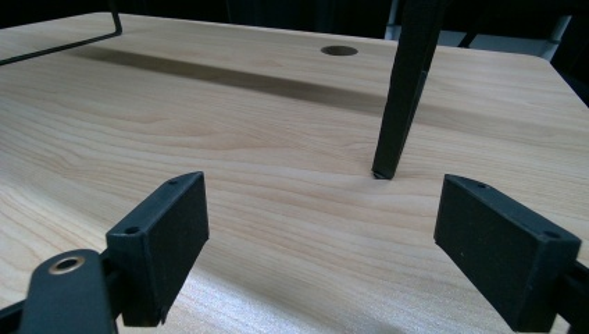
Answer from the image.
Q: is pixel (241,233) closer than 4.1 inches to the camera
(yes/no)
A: no
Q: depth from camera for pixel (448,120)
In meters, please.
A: 0.253 meters
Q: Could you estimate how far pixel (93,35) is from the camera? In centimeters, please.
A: 48.9 centimeters
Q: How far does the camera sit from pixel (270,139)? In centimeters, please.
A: 22.7 centimeters
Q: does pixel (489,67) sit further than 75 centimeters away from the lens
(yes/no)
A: no
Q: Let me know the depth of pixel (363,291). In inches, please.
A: 5.0 inches
